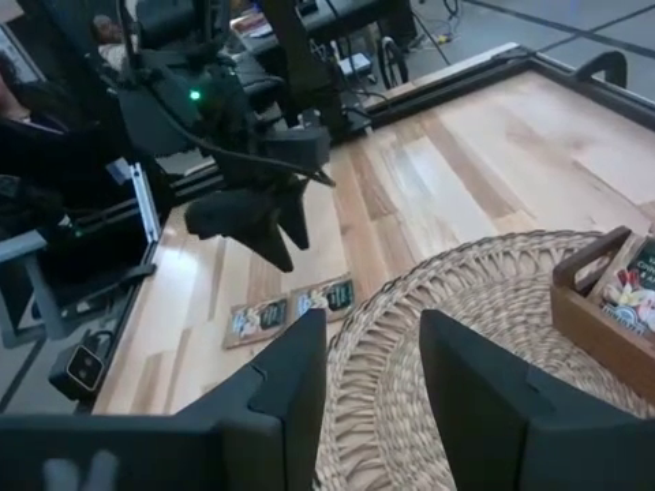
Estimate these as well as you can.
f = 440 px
pixel 404,105 range from camera = 82 cm
camera-to-pixel 474,119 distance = 71 cm
pixel 581,107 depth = 62 cm
pixel 419,276 distance from viewpoint = 47 cm
estimated depth of pixel 201,246 = 70 cm
range to pixel 468,334 = 9 cm
